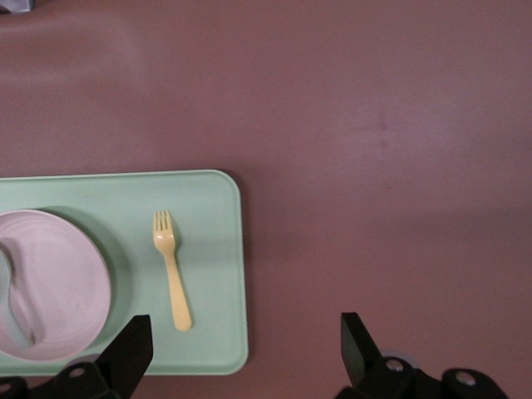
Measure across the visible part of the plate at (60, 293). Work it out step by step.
Real size ≈ 19.1 cm
Edge pixels: (55, 215), (55, 360)
Size in pixels = 360 - 215 = 145 px
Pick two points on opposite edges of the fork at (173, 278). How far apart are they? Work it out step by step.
Real size ≈ 15.8 cm
Edge pixels: (157, 211), (186, 330)
Size in pixels = √((186 - 157)² + (330 - 211)²) = 122 px
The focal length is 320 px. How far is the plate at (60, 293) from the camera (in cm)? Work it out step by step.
Distance from the camera = focal length · real size / size in pixels = 320 · 19.1 / 145 = 42.2 cm
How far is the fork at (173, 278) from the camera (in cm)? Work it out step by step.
Distance from the camera = focal length · real size / size in pixels = 320 · 15.8 / 122 = 41.4 cm
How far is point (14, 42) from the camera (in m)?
0.380
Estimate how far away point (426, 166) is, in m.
0.376
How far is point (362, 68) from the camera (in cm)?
36.4
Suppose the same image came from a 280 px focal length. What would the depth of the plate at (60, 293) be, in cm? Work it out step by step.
Distance from the camera = focal length · real size / size in pixels = 280 · 19.1 / 145 = 36.9 cm
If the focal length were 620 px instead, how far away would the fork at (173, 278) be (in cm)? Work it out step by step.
Distance from the camera = focal length · real size / size in pixels = 620 · 15.8 / 122 = 80.3 cm
